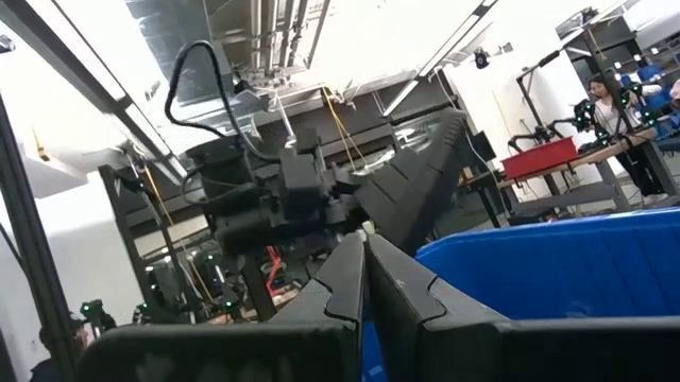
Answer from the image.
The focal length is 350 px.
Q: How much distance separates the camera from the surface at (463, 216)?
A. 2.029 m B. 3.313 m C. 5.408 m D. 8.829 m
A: C
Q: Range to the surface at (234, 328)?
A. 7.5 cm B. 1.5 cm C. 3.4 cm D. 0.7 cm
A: C
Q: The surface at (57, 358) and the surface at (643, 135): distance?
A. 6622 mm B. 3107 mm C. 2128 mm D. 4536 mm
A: D
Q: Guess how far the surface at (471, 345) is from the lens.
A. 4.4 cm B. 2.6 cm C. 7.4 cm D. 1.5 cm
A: A
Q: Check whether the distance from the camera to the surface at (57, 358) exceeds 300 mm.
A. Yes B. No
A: A
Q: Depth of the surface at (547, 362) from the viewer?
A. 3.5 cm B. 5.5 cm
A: A
